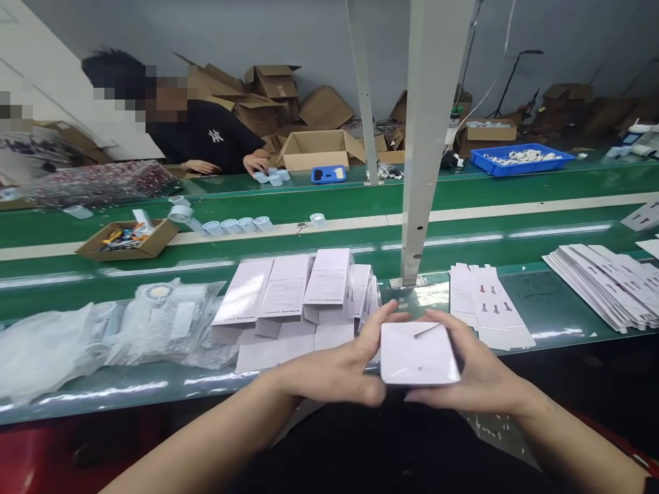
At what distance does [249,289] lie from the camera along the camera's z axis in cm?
46.5

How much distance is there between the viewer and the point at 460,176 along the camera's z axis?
1.033 m

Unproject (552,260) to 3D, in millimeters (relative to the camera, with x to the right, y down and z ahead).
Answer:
(702, 58, 544)

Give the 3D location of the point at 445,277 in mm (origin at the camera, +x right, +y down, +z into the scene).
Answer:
(344, 122, 595)

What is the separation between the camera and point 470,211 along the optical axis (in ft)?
2.449

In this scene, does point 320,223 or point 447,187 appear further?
point 447,187

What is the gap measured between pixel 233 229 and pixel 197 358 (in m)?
0.569

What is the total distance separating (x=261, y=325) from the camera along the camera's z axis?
0.421 metres

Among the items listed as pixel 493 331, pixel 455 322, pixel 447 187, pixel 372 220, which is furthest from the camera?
pixel 447 187

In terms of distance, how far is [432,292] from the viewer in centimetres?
57.5

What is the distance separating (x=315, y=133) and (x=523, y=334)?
192.8 cm

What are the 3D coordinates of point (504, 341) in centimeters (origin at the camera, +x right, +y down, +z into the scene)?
(41.4, 30.6, 43.8)

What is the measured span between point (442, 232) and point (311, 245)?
19.09 inches

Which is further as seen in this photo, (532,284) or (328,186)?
(328,186)

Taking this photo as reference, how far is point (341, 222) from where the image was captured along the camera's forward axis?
88.8 centimetres

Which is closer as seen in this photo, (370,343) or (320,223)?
(370,343)

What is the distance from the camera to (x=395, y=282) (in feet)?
2.046

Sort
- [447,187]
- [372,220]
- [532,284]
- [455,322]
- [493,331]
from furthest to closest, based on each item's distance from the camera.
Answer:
[447,187], [372,220], [532,284], [493,331], [455,322]

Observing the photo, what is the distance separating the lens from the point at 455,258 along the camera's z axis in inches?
25.10

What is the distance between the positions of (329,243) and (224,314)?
0.460 m

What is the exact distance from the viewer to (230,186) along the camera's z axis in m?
1.657

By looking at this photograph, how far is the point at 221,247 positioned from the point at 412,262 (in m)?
0.772

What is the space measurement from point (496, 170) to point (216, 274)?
1.337m
